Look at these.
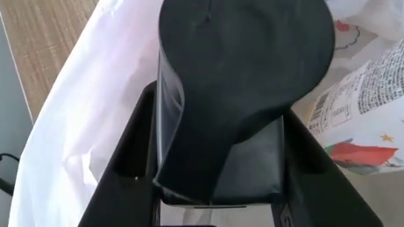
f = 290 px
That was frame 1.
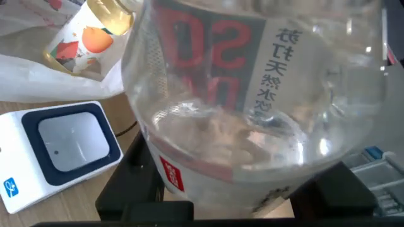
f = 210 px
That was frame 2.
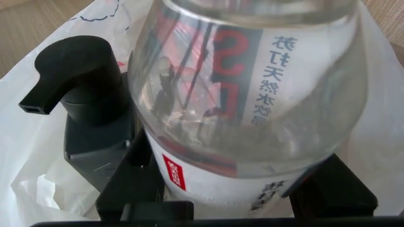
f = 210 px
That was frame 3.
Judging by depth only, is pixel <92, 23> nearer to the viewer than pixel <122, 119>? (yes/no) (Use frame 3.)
No

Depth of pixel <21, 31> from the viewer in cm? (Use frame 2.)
That's 29.6 centimeters.

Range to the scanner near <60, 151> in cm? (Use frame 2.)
22.5 centimeters from the camera.

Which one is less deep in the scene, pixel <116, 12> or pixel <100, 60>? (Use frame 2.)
Pixel <116, 12>.

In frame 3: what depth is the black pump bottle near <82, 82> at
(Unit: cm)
I'd say 8.4 centimeters.

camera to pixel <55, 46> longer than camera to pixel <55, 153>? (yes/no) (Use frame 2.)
Yes

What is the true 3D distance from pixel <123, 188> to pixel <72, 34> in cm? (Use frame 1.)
~19.8 centimeters

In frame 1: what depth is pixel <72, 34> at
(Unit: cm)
About 23.1 centimeters.

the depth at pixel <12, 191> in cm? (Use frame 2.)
About 19.4 centimeters from the camera.

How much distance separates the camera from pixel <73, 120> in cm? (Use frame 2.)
That's 25.0 centimeters.

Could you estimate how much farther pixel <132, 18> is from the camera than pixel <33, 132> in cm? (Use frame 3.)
Roughly 7.0 centimeters farther from the camera.

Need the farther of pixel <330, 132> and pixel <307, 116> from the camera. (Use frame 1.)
That's pixel <307, 116>.

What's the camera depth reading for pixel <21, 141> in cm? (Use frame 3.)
12.8 centimeters from the camera.

